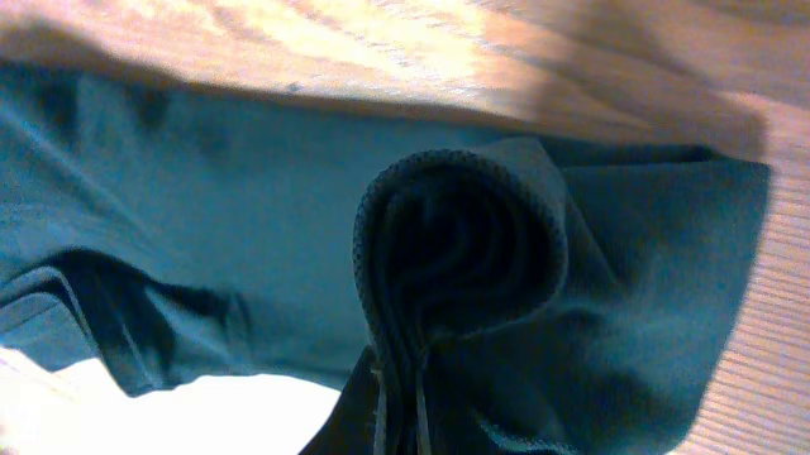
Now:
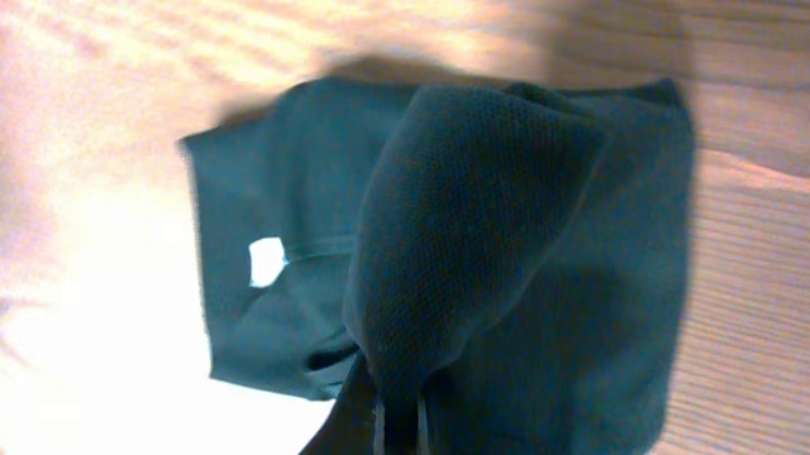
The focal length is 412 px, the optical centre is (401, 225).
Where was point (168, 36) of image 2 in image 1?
out of view
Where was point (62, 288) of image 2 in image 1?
hidden
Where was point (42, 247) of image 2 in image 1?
hidden
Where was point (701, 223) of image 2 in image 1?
out of view
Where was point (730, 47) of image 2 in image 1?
out of view
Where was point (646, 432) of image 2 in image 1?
out of view
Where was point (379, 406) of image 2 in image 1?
on the gripper
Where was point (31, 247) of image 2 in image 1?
hidden
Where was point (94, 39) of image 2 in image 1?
out of view
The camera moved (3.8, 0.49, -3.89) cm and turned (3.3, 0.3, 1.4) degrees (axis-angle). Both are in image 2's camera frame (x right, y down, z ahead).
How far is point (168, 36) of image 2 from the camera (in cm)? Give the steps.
Same point in image 1: out of view, so can't triangulate
Depth ≈ 24.3 cm
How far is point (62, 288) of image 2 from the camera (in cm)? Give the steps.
Same point in image 1: hidden, so can't triangulate
Depth ≈ 30.0 cm
